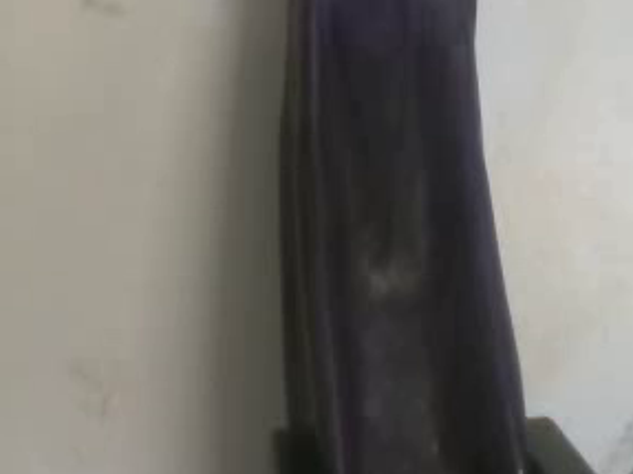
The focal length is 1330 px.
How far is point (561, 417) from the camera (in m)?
0.238
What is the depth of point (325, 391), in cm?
17.8
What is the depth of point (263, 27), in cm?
24.9
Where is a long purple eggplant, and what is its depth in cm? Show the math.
Pixel: (402, 353)
Edge pixels: (285, 235), (492, 216)
Size in the image = sqrt((492 - 285)^2 + (235 - 216)^2) = 208 px
Actual size ≈ 2.9 cm
Distance = focal length * actual size / size in the image = 1330 * 2.9 / 208 = 18.5 cm
